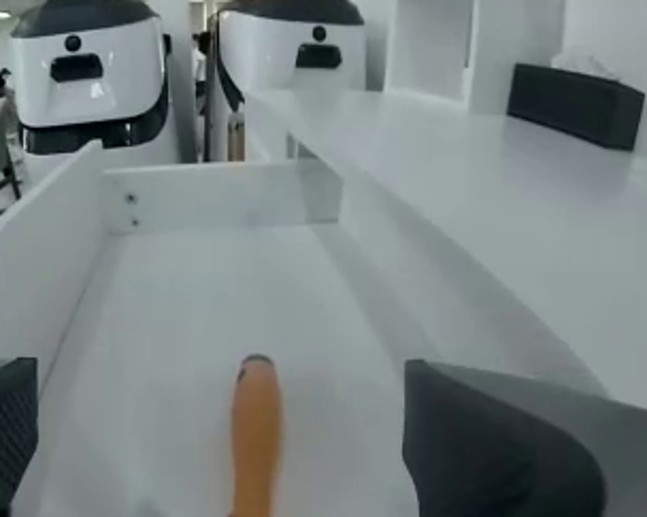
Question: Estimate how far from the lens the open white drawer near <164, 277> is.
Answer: Somewhere near 28.3 cm.

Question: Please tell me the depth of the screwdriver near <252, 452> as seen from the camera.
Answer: Maybe 15.7 cm.

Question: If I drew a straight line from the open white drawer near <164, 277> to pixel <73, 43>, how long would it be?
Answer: Around 91.4 cm, point to point.

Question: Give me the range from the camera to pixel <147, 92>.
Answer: Looks like 84.3 cm.

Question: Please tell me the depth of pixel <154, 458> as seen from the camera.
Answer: It's 15.4 cm away.

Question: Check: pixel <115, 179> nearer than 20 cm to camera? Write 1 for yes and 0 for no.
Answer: 0

